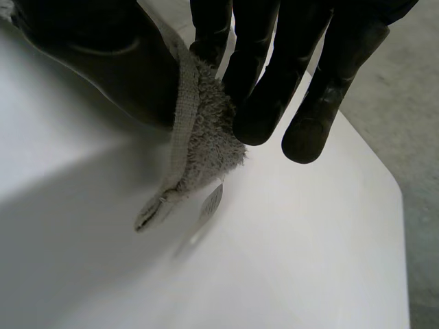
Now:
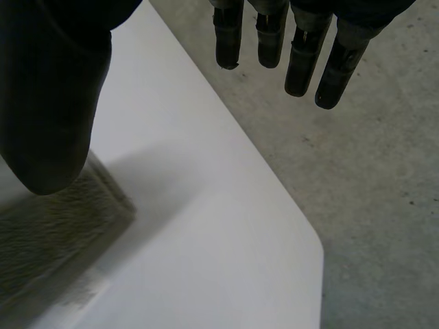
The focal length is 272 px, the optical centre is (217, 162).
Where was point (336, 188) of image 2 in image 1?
[415, 127]
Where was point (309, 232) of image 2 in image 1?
[385, 174]
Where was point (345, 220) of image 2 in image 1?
[425, 160]
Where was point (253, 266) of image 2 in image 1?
[341, 189]
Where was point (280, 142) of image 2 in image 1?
[352, 85]
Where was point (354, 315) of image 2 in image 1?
[435, 259]
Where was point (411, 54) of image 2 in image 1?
out of view
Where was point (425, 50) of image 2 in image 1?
out of view
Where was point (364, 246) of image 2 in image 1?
out of view
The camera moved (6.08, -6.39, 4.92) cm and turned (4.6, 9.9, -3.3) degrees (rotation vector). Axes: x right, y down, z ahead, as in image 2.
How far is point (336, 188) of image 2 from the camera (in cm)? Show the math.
In image 1: (415, 127)
Lens distortion: small
With the camera's turn undone = (415, 127) rotated by (-4.6, -9.9, 3.3) degrees = (351, 160)
Shift in y = 160 - 188 = -28 px
Pixels from centre = 160 - 162 = -2 px
Depth = (focal length · move down - pixels from centre · move ahead) / shift = (272 · (-6.39) - (-2) · 4.92) / (-28) = (-1738.08 - (-9.84)) / (-28) = -1728.24 / (-28) = 61.7 cm
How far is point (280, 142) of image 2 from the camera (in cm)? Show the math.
In image 1: (352, 85)
Lens distortion: small
With the camera's turn undone = (352, 85) rotated by (-4.6, -9.9, 3.3) degrees = (299, 118)
Shift in y = 118 - 142 = -24 px
Pixels from centre = 118 - 162 = -44 px
Depth = (focal length · move down - pixels from centre · move ahead) / shift = (272 · (-6.39) - (-44) · 4.92) / (-24) = (-1738.08 - (-216.48)) / (-24) = -1521.6 / (-24) = 63.4 cm
